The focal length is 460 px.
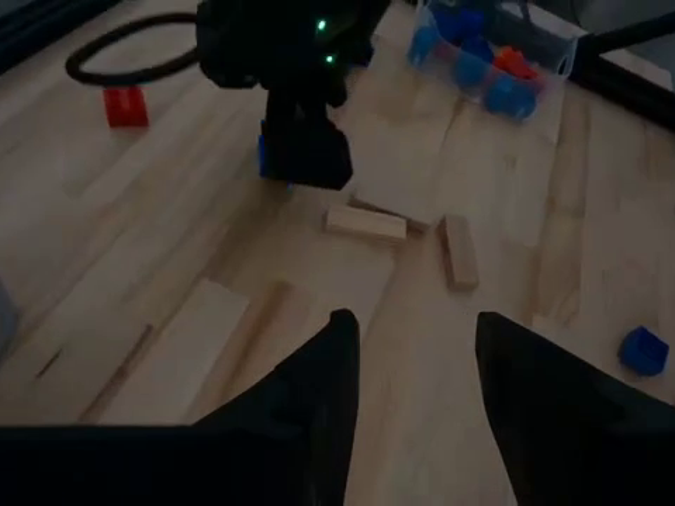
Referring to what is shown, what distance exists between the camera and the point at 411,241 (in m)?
0.43

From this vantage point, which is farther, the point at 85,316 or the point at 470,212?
the point at 470,212

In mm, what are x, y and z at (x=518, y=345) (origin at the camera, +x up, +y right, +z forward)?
(-17, 34, 82)

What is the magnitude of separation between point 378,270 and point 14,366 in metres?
0.27

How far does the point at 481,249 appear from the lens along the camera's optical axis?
440 mm

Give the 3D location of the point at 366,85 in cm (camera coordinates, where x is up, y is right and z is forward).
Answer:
(19.9, 3.5, 53.9)

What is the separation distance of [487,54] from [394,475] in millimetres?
492

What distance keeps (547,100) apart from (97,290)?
592 millimetres

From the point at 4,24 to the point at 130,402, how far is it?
37.6 cm

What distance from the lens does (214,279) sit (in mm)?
365

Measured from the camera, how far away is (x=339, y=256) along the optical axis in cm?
40.1

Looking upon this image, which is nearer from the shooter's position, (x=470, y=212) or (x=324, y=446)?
(x=324, y=446)

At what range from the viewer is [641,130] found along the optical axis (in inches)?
24.79

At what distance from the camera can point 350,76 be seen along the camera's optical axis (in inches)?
21.29

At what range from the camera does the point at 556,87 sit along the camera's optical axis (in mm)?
617

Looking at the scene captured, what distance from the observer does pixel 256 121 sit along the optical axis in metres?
0.47

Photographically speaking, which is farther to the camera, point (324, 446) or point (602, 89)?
point (602, 89)
